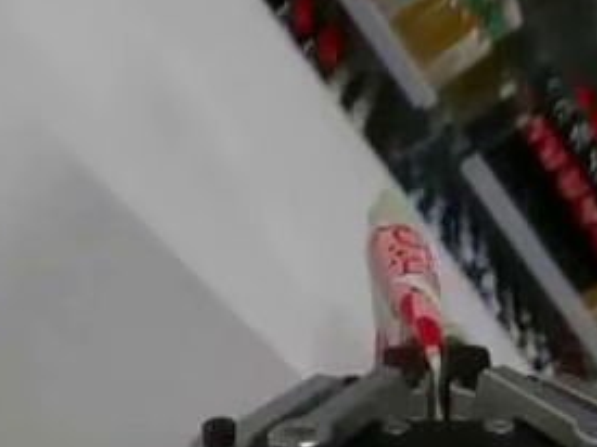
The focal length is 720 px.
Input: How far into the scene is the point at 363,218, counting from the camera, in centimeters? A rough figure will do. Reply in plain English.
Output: The camera sees the point at 363,218 at a depth of 48 cm.
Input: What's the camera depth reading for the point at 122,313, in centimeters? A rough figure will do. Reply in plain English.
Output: The depth of the point at 122,313 is 26 cm.
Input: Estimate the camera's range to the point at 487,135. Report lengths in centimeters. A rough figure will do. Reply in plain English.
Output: The estimated depth of the point at 487,135 from the camera is 119 cm.
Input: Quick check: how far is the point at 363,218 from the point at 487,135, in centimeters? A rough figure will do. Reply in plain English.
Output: Between the point at 363,218 and the point at 487,135, the distance is 78 cm.
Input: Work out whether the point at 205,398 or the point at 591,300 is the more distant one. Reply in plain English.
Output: Of the point at 205,398 and the point at 591,300, the one farther from the camera is the point at 591,300.
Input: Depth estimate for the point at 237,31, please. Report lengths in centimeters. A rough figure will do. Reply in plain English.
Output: The z-distance from the camera to the point at 237,31 is 45 cm.
